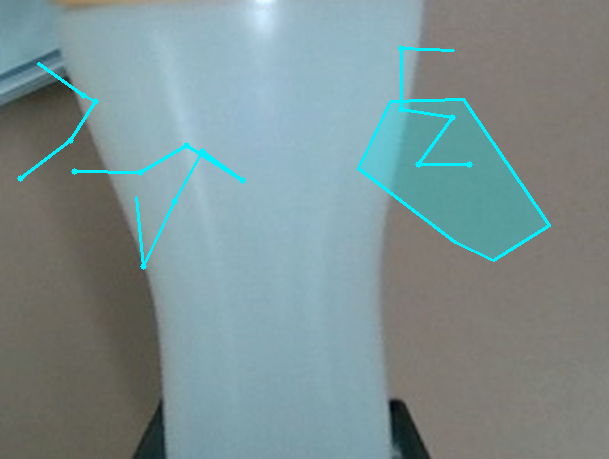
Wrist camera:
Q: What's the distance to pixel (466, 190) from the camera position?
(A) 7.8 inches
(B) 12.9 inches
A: (B) 12.9 inches
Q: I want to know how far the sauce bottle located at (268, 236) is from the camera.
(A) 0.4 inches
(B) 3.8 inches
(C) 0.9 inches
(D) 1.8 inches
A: (B) 3.8 inches
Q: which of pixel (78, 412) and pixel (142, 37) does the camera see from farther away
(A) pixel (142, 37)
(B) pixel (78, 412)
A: (B) pixel (78, 412)
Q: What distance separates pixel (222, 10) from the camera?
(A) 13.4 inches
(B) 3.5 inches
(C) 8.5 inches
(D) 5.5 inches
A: (B) 3.5 inches
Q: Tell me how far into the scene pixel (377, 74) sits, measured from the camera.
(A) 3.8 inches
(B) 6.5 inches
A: (A) 3.8 inches
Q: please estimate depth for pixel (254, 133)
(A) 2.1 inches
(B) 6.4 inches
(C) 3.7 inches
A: (C) 3.7 inches
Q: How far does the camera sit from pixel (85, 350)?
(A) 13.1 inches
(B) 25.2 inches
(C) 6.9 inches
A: (A) 13.1 inches
